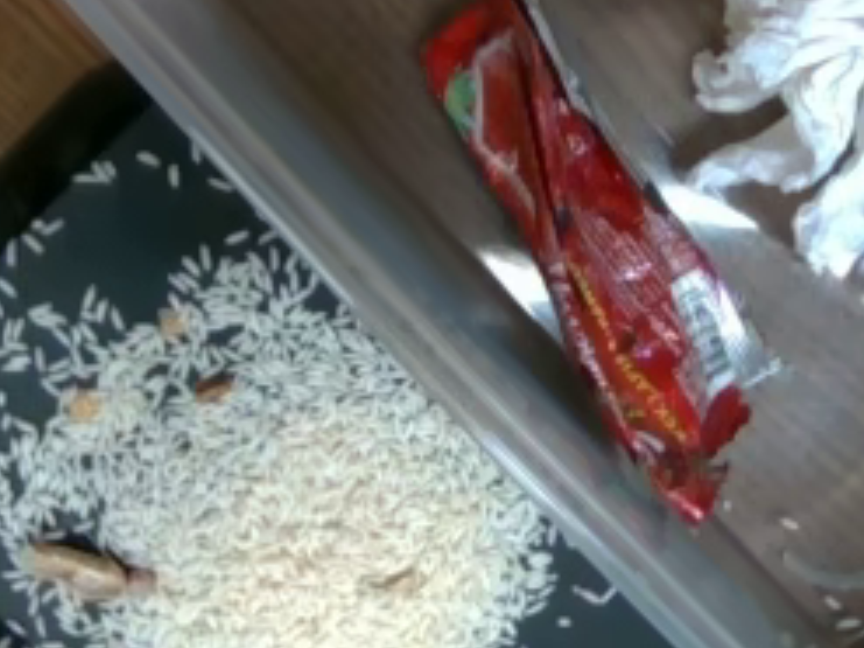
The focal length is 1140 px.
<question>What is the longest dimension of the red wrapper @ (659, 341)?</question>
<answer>around 131 mm</answer>
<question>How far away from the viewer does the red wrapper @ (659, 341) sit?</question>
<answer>around 290 mm</answer>
